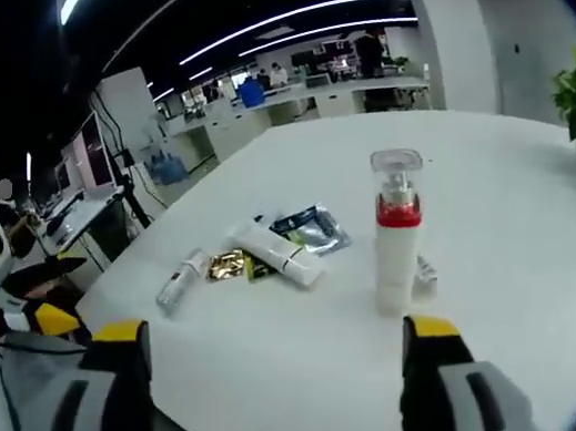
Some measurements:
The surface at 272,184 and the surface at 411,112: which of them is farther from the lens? The surface at 411,112
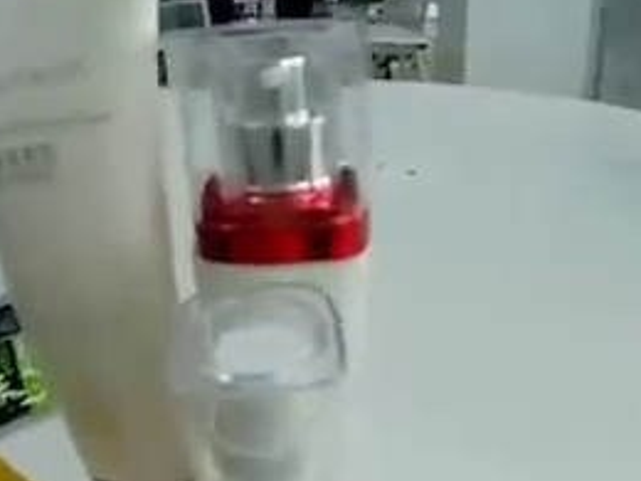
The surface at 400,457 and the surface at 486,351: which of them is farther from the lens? The surface at 486,351
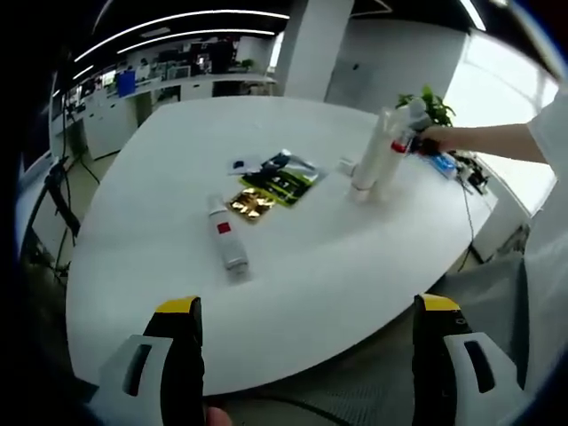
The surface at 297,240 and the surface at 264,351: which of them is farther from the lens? The surface at 297,240
